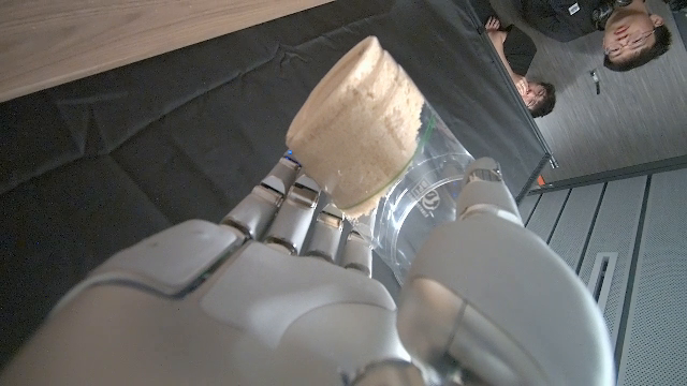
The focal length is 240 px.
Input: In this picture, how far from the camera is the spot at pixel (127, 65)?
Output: Approx. 43.1 cm.
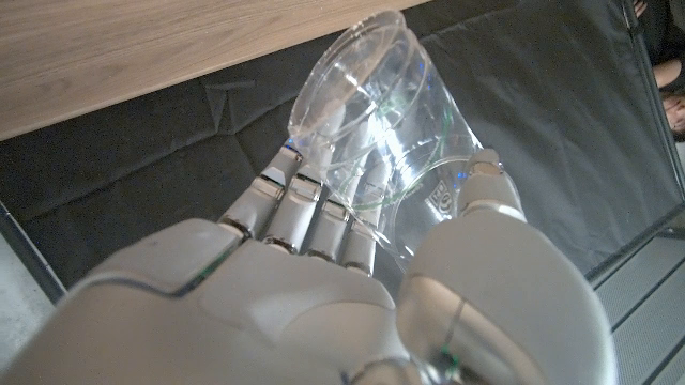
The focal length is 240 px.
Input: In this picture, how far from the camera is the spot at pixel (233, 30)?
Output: Approx. 38.4 cm.
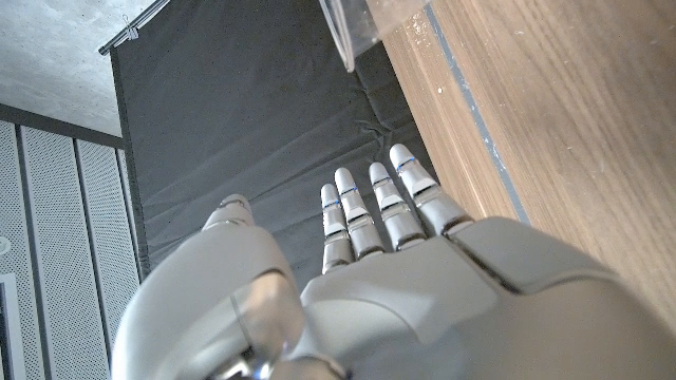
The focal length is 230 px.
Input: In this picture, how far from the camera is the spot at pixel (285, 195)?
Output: Approx. 60.6 cm.
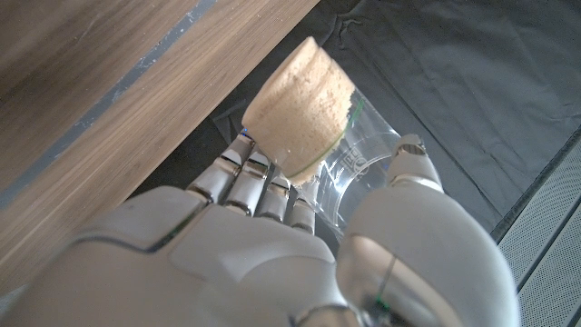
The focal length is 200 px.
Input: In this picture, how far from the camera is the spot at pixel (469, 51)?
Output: Approx. 60.4 cm.
